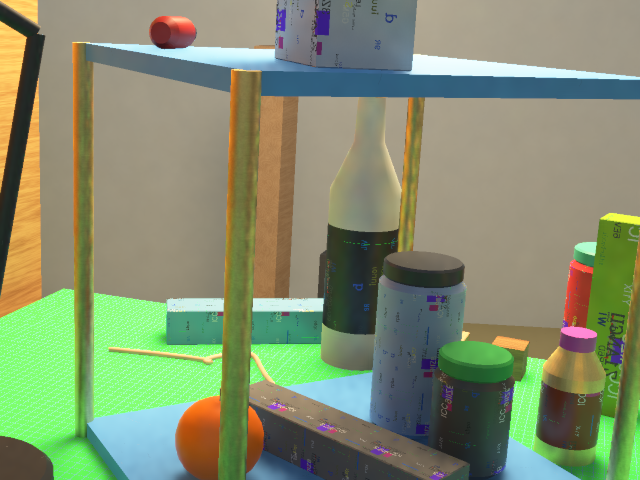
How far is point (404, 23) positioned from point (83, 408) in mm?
438

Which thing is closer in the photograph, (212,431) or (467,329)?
(212,431)

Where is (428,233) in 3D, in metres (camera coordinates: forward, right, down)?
(4.158, 0.480, -0.029)

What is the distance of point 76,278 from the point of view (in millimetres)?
769

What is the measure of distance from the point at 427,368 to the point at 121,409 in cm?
28.7

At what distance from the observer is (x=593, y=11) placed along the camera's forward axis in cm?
393.1

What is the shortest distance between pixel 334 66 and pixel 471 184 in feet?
11.861

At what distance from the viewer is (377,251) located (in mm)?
962

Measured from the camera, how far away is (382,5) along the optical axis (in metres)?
0.552

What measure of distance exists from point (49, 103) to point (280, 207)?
1.669 m

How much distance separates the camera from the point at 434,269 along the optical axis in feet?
2.528

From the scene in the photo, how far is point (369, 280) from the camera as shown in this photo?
0.967m

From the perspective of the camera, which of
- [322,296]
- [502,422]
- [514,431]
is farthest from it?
[322,296]

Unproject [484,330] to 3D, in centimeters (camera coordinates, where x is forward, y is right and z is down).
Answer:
(415.8, 72.8, 40.0)

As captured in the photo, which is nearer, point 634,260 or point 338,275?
point 634,260

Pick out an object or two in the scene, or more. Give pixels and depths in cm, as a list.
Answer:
- box (266, 321): 104.6 cm

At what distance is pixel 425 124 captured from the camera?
13.283 feet

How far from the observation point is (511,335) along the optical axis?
4110 mm
